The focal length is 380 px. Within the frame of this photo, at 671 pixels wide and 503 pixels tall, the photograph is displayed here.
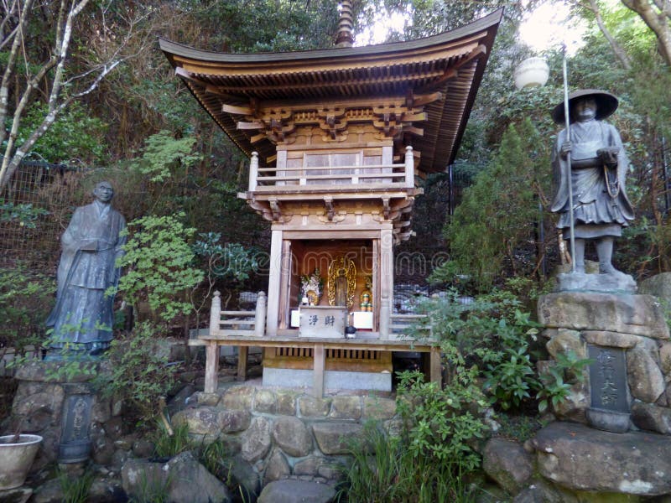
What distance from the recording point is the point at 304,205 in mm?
7164

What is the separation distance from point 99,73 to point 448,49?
9168 mm

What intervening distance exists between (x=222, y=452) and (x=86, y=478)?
5.91 ft

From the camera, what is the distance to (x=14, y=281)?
236 inches

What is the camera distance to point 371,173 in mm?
7402

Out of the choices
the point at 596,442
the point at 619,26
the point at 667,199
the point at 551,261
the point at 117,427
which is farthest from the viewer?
the point at 619,26

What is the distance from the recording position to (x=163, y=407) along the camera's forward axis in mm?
6141

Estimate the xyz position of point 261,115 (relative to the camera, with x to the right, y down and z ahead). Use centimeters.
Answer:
(-147, -270, 752)

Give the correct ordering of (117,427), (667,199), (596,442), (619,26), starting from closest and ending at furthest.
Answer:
1. (596,442)
2. (117,427)
3. (667,199)
4. (619,26)

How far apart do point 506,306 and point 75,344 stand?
257 inches

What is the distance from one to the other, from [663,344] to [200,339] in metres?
6.28

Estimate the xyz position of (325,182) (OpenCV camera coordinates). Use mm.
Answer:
(-194, -1395, 7641)

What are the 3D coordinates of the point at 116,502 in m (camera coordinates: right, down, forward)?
(-2.97, 3.41, 5.14)

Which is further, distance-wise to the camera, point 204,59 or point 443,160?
point 443,160

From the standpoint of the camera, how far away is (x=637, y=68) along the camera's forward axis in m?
7.71

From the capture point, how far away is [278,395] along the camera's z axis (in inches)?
244

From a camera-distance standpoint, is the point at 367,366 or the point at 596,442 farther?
the point at 367,366

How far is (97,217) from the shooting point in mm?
6379

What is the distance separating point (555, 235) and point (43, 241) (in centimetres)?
1032

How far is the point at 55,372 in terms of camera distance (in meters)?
5.57

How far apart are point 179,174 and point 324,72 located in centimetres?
478

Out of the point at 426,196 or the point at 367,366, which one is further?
the point at 426,196

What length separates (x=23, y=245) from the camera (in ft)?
23.7
